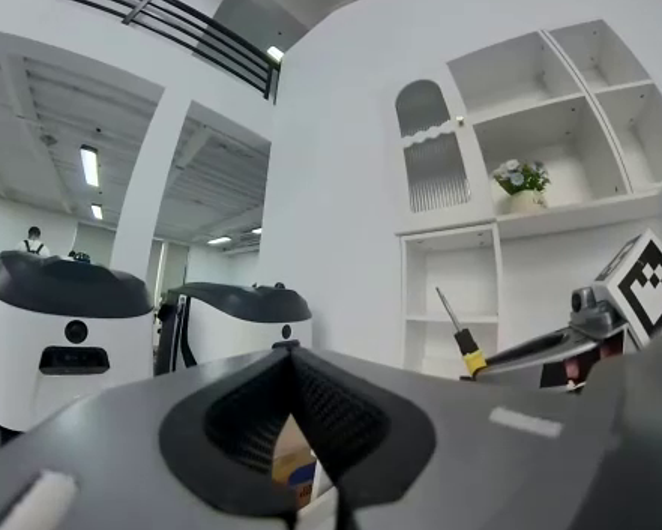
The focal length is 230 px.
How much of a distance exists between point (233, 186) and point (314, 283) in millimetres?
2615

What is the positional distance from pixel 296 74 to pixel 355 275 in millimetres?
2097

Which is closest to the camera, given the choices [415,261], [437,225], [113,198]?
[437,225]

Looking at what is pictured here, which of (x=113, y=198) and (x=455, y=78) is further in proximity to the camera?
(x=113, y=198)

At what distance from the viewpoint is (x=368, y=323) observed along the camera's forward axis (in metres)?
1.019

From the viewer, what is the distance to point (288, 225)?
147.1 centimetres

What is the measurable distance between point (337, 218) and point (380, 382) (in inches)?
46.34

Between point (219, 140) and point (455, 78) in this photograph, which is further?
point (219, 140)

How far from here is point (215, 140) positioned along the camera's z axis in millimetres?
1998

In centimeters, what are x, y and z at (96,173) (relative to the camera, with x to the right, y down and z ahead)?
(-284.4, -108.1, 174.0)

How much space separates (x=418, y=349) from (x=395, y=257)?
0.384 metres

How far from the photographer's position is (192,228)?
493.8 centimetres

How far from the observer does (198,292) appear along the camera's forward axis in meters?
0.780

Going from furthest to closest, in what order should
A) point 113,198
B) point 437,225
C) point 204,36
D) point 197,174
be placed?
point 113,198 → point 197,174 → point 204,36 → point 437,225

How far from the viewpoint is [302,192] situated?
1.425 m

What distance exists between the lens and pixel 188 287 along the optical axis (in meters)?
0.836

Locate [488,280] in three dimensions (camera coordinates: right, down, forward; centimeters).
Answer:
(56.5, 6.2, 75.9)

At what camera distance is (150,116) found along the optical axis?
1.483 metres

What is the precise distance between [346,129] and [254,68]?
179.6cm

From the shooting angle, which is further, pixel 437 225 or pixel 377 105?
pixel 377 105

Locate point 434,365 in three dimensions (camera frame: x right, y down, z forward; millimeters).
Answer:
(395, 380, 818)

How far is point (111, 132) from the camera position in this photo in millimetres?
1508

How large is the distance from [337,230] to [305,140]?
81.1 centimetres
